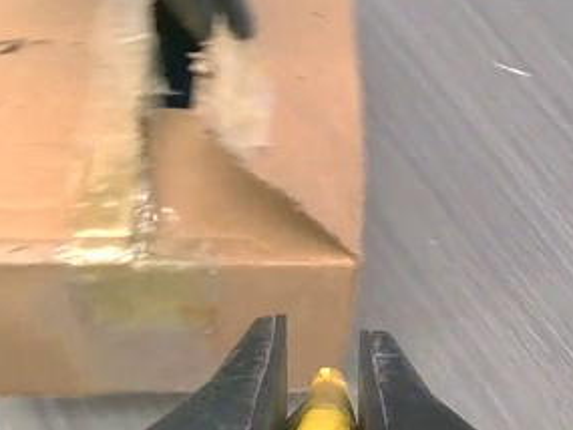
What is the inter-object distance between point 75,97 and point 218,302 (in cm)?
9.5

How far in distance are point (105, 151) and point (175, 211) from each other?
3.8 cm

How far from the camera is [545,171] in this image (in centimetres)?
47.3

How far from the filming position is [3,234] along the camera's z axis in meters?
0.271

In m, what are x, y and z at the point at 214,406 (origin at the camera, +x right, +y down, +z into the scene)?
(-0.009, 0.024, 0.100)

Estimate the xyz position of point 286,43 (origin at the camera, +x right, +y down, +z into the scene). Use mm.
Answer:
(0, -67, 311)

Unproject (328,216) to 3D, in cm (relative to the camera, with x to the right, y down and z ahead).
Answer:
(1.5, 0.1, 27.4)

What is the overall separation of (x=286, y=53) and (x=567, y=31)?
299mm

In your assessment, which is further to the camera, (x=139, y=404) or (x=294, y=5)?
(x=139, y=404)

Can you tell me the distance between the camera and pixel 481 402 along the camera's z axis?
401mm

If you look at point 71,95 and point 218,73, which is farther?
point 71,95

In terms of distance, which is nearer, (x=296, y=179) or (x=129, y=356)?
(x=296, y=179)

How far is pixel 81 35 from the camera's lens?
322 millimetres

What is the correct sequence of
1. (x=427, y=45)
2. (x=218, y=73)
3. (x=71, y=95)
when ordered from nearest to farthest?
(x=218, y=73) < (x=71, y=95) < (x=427, y=45)

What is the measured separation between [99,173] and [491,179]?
26.2 cm

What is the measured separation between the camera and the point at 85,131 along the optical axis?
0.296 meters

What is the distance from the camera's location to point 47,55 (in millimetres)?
316

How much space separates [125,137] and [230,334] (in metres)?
0.084

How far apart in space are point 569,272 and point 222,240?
25.2cm

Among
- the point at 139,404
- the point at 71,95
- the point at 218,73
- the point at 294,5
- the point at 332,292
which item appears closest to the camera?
the point at 218,73

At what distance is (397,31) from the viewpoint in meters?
0.514

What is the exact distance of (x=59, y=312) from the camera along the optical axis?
0.289 meters

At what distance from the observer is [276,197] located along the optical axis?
274 millimetres
